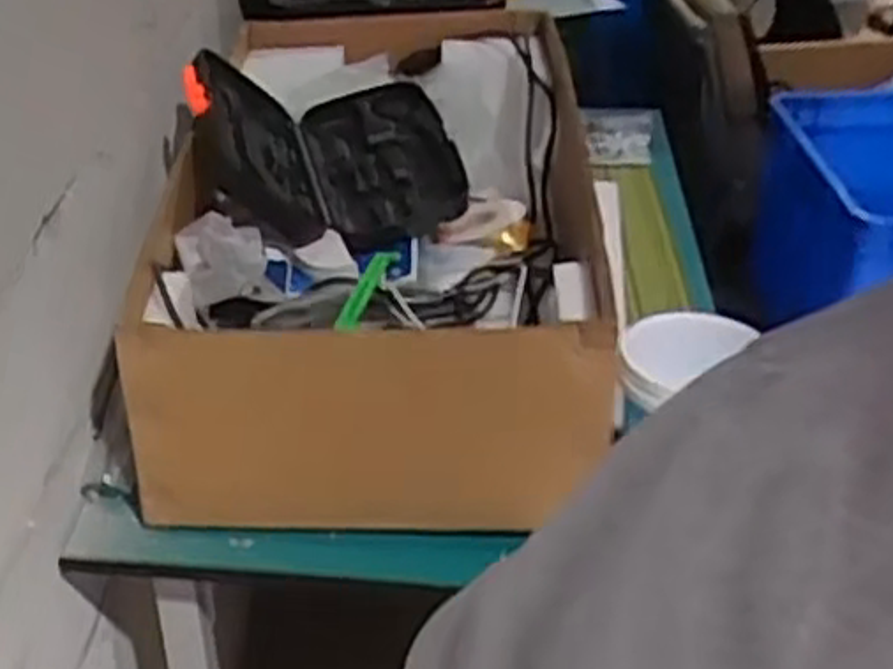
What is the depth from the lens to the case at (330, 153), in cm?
119.9
